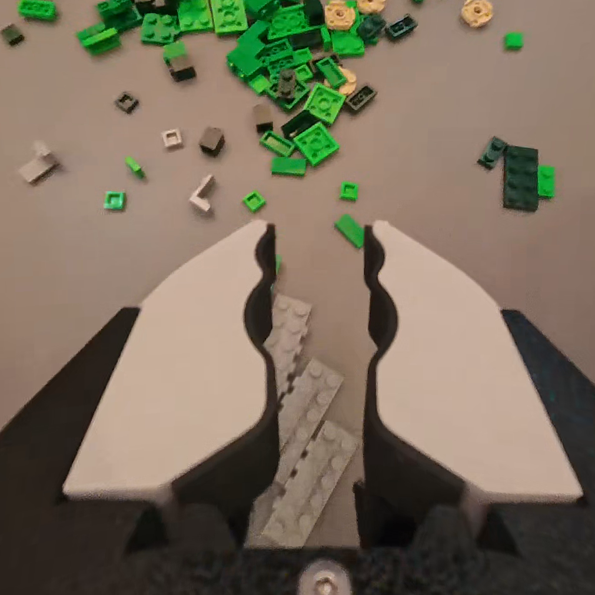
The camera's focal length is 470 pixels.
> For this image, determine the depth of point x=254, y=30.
It's 22.5 centimeters away.
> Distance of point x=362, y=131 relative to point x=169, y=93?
About 9.5 centimeters.
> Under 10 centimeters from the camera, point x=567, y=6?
No
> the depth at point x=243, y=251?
It's roughly 11.2 centimeters from the lens.
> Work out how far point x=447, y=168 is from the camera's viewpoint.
Around 22.4 centimeters.
